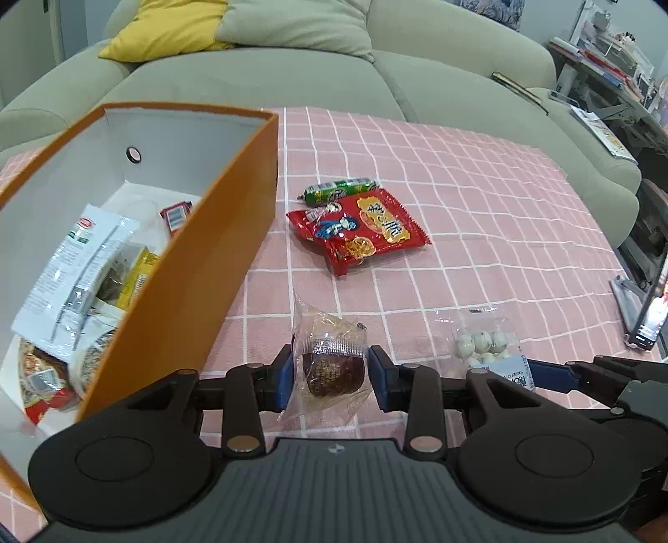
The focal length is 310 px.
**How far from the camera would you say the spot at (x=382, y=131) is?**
46.4 centimetres

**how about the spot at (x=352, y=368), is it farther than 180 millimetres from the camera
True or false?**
false

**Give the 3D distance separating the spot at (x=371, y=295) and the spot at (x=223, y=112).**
20.6 centimetres

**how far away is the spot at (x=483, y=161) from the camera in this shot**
46.9 centimetres

